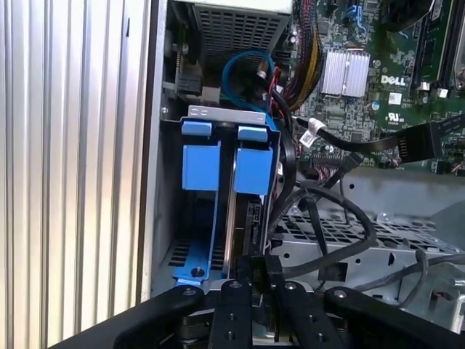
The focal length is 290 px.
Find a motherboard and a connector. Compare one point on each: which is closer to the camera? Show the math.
Motherboard: pixel (404, 94), depth: about 29.8 cm
Connector: pixel (418, 142), depth: about 11.1 cm
Compare the depths: 11.1 < 29.8
Closer to the camera: connector
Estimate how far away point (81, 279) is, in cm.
33.5
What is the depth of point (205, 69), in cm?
22.3
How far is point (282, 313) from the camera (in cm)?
9.8
